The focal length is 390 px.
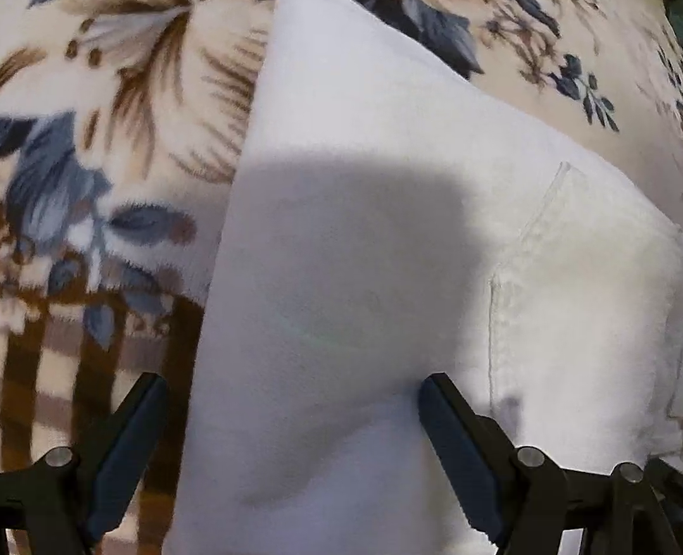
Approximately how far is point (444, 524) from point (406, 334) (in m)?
0.079

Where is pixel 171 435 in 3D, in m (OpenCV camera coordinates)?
(-0.064, 0.061, 0.129)

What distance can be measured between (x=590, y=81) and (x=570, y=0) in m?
0.093

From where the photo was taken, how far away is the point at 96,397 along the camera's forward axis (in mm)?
119

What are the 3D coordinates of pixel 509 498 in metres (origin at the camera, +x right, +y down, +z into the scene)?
(0.038, 0.048, 0.069)

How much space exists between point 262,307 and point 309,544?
82 mm

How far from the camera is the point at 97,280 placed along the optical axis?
122 mm

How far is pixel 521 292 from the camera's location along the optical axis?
146 millimetres

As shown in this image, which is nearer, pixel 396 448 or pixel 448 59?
pixel 396 448

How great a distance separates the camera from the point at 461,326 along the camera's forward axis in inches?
5.36

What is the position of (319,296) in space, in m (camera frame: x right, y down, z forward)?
(-0.007, 0.006, 0.119)

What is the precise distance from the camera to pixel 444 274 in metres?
0.135

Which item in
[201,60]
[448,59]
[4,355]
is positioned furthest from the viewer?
[448,59]

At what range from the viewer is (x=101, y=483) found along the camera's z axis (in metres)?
0.062

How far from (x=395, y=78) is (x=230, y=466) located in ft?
0.487

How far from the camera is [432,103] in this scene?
136mm

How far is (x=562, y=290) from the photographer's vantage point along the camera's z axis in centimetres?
15.5

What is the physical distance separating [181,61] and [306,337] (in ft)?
0.408

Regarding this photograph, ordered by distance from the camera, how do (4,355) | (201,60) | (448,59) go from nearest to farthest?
(4,355), (201,60), (448,59)

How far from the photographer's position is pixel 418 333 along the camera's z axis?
0.130 meters

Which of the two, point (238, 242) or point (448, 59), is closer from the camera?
point (238, 242)

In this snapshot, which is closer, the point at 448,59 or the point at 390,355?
the point at 390,355

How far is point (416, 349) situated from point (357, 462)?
0.043 metres
